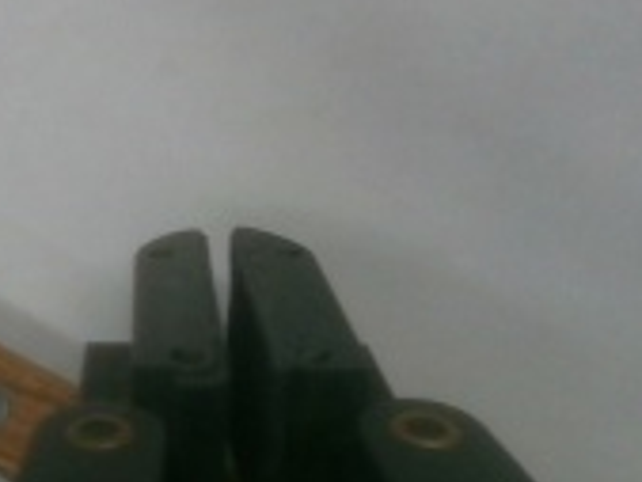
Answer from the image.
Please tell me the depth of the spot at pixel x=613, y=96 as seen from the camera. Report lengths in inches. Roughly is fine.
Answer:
Its depth is about 5 inches.
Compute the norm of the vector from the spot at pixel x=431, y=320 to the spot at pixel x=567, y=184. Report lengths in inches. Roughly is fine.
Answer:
The distance is about 1 inch.
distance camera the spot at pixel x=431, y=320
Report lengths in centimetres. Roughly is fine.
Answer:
Roughly 12 centimetres from the viewpoint.
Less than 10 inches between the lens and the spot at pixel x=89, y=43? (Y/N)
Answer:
Y
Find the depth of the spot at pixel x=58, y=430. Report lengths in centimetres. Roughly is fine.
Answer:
7 centimetres.
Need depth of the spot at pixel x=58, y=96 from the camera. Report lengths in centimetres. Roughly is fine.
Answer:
Estimated at 12 centimetres.
